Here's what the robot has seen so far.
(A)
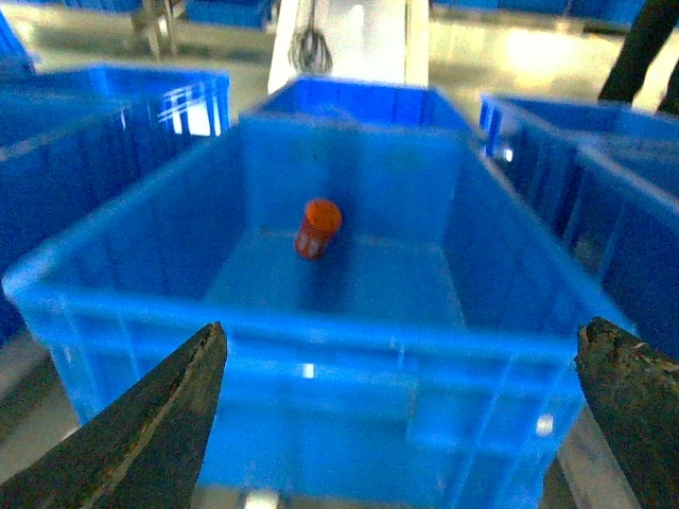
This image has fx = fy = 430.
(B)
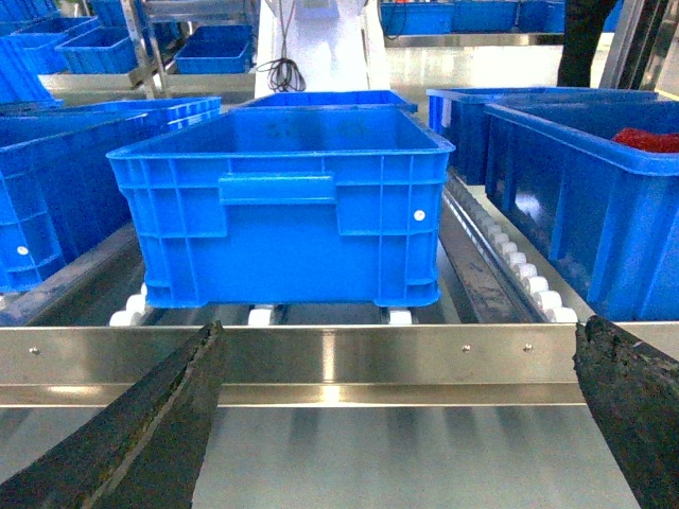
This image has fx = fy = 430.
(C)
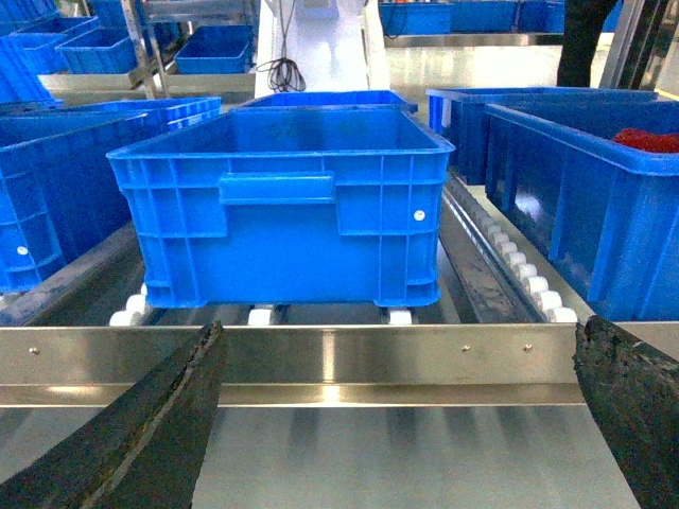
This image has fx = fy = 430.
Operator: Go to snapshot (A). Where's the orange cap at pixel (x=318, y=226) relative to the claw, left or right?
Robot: left
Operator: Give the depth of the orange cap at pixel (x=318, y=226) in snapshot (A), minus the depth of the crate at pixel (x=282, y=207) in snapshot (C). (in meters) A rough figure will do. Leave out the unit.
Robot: 0.14
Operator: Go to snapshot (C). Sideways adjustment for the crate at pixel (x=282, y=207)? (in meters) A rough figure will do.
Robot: 0.07 to the left
